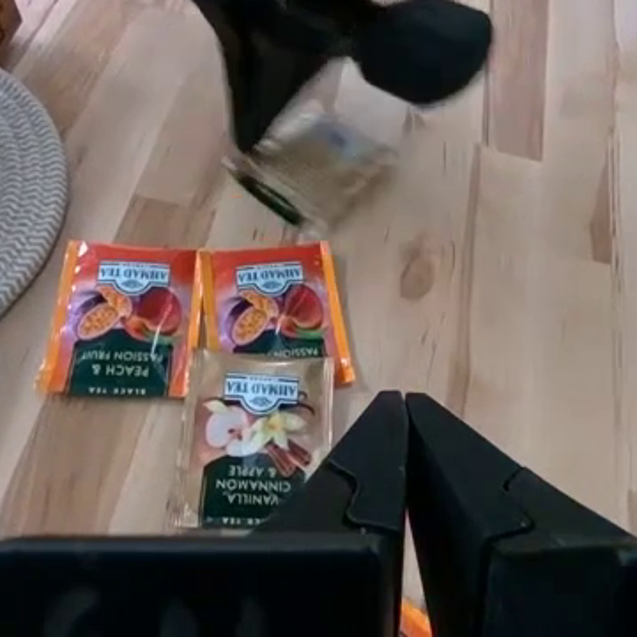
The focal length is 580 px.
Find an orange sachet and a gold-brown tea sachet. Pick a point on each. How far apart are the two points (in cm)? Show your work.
Orange sachet: pixel (126, 317), depth ≈ 26.2 cm
Gold-brown tea sachet: pixel (255, 448), depth ≈ 24.8 cm
Gap across the image ≈ 8.4 cm
Depth gap = 26.2 − 24.8 = 1.4 cm
Straight-line distance = √(gap across the image² + depth gap²) = √(8.4² + 1.4²) = 8.5 cm
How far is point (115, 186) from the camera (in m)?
0.295
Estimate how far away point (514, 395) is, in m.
0.283
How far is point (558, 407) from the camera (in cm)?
28.4
